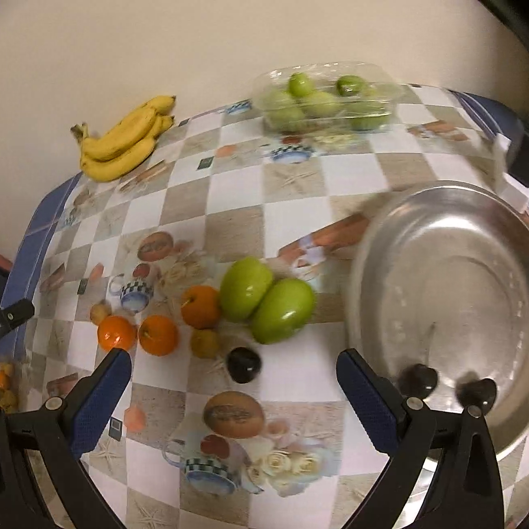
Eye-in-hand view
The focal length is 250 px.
Q: Range to the dark cherry at 243,362 in millimetres? Number only.
A: 177
Q: Give me the width of the dark cherry at 243,362, please. Report lengths in millimetres. Number only.
A: 27
